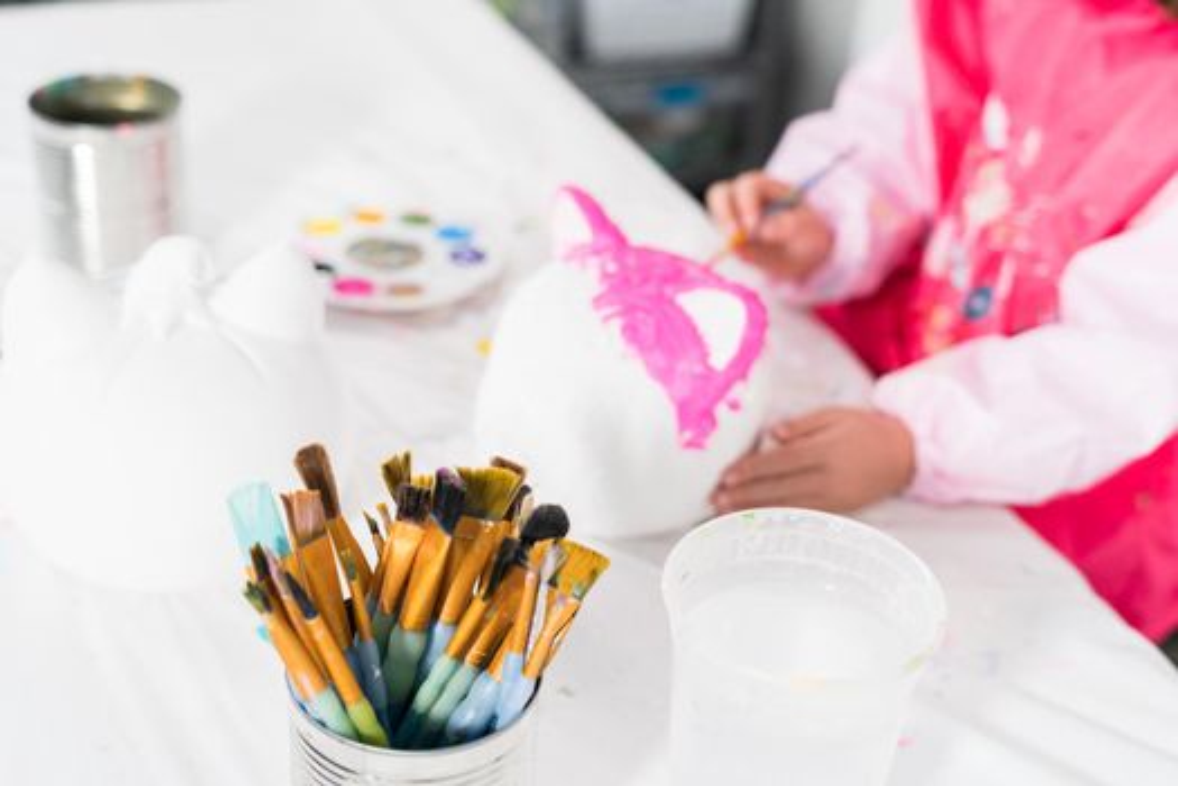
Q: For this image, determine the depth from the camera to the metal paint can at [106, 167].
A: 1.34 m.
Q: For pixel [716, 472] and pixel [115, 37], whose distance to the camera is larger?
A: Pixel [115, 37].
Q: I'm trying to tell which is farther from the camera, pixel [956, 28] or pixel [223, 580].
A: Pixel [956, 28].
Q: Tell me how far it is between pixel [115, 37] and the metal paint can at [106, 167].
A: 0.36 m.
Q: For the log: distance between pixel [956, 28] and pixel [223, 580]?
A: 0.59 m.
